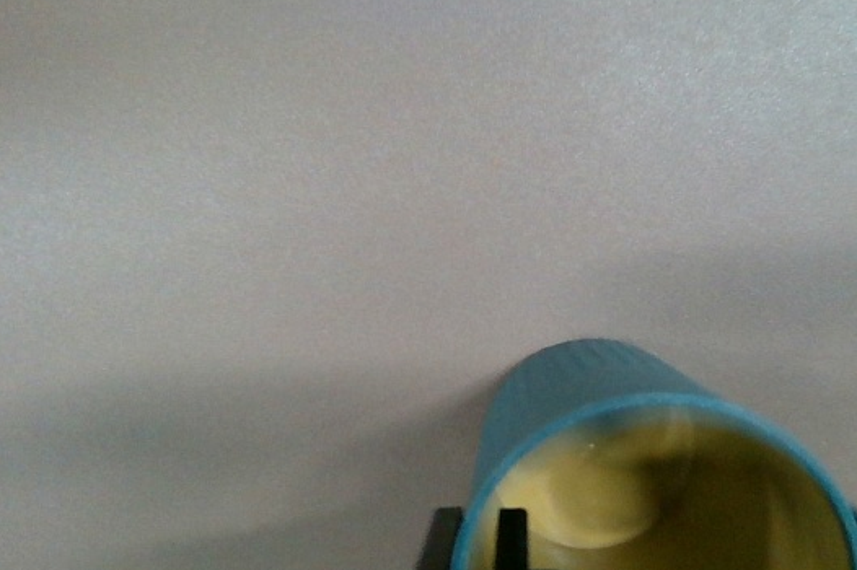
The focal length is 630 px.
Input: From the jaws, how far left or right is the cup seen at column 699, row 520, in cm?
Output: Right: 6.5 centimeters.
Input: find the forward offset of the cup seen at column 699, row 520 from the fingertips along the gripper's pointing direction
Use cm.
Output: 2.8 centimeters.
